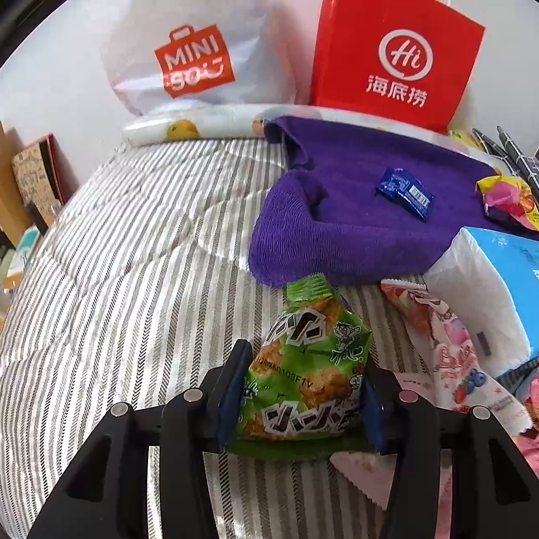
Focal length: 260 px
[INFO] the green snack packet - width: 0.04 m.
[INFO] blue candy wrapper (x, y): (405, 195)
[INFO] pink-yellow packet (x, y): (511, 199)
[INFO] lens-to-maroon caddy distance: Not in frame.
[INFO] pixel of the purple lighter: Not in frame.
